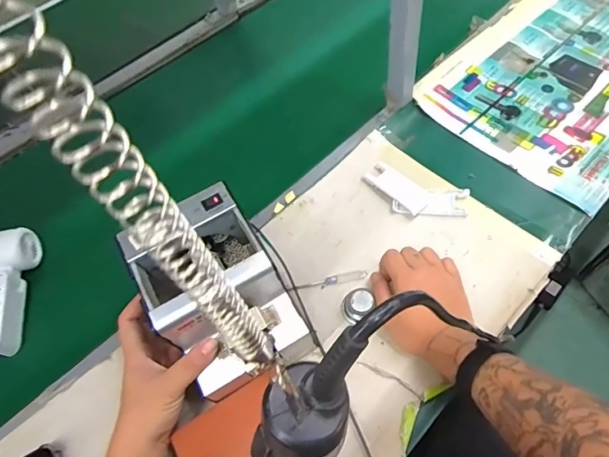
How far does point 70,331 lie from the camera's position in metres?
0.625

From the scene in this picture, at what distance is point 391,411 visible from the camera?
0.468m

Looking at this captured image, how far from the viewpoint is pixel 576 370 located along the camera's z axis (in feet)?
4.059

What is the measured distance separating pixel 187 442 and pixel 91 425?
15.1cm

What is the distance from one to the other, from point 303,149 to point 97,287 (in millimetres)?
528

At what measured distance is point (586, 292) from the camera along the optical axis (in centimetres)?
127.7

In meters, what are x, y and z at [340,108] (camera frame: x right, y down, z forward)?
(0.086, -0.277, 0.985)

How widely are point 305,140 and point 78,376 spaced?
637mm

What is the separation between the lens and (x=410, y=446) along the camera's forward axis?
449 millimetres

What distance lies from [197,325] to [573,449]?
338mm

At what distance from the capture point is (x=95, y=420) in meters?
0.538

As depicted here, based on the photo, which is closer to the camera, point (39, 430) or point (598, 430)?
point (598, 430)

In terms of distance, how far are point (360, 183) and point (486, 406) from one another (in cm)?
35.1

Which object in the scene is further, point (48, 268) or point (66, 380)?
point (48, 268)

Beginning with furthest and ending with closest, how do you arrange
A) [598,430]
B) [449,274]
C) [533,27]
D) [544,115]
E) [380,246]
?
[533,27] → [544,115] → [380,246] → [449,274] → [598,430]

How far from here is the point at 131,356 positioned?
0.469m

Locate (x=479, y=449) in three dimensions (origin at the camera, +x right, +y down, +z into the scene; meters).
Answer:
(0.226, 0.286, 0.534)

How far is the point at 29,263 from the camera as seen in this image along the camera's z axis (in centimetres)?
64.3

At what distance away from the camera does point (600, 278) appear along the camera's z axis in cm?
126.2

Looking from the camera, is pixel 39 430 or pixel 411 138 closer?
pixel 39 430

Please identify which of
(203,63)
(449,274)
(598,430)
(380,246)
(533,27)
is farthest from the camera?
(203,63)

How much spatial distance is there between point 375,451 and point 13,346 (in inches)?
19.15

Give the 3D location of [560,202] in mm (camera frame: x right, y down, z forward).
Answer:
(350, -35, 555)
